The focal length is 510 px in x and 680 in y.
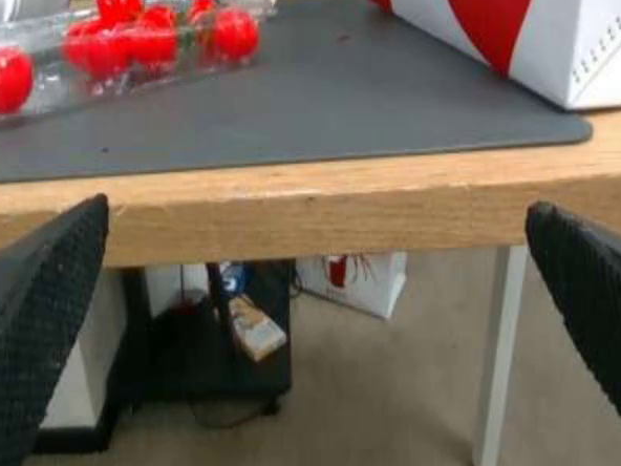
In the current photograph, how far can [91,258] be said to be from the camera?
0.108 meters

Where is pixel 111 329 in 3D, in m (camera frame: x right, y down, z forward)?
(-0.472, 0.170, 1.179)

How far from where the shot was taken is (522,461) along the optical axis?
3.503 ft

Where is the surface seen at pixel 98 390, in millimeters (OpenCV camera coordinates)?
(-470, 261, 1100)

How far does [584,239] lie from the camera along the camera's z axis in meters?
0.103

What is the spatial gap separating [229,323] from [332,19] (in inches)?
34.15

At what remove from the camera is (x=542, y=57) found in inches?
9.55

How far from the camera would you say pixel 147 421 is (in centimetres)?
114.5

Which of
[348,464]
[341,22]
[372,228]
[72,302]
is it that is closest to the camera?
[72,302]

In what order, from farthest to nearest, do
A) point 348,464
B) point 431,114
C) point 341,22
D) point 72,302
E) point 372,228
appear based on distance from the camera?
point 348,464 > point 341,22 > point 431,114 > point 372,228 > point 72,302

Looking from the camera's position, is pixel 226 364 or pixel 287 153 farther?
pixel 226 364

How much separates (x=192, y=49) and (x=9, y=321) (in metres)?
0.266

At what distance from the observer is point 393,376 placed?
4.071ft

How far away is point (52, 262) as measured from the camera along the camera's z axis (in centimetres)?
9.0

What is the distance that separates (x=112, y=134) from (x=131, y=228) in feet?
0.226

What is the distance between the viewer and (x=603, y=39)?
225 millimetres

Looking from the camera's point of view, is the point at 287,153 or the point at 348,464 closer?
the point at 287,153

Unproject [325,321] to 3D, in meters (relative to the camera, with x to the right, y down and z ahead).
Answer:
(0.036, 0.178, 1.393)

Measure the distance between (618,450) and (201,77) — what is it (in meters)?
1.111

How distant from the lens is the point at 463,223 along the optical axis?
194mm

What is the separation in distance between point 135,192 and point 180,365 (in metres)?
1.041

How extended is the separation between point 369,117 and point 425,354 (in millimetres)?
1112

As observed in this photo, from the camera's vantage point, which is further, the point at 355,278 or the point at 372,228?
the point at 355,278
